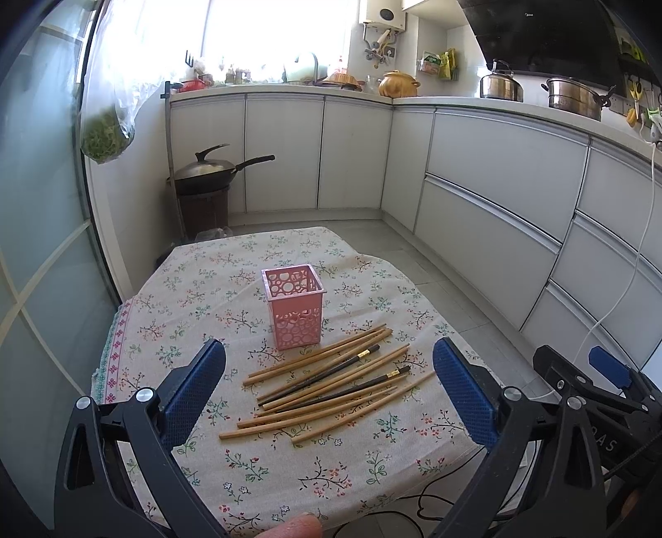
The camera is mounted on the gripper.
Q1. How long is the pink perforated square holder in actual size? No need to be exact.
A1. 0.12 m

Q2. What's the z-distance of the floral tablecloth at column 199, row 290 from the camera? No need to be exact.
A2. 0.46 m

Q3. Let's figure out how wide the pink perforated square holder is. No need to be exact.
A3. 0.07 m

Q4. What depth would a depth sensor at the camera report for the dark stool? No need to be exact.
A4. 1.00 m

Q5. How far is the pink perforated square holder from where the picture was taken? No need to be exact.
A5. 0.33 m

